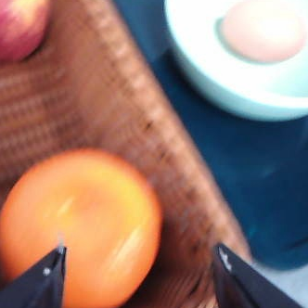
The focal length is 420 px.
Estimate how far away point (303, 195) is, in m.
0.28
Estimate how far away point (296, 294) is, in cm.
25.4
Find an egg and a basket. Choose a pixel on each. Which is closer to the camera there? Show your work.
Egg: pixel (263, 30), depth ≈ 32.3 cm
Basket: pixel (113, 101), depth ≈ 24.1 cm
Comparison: 24.1 < 32.3
Answer: basket
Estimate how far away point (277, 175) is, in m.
0.29
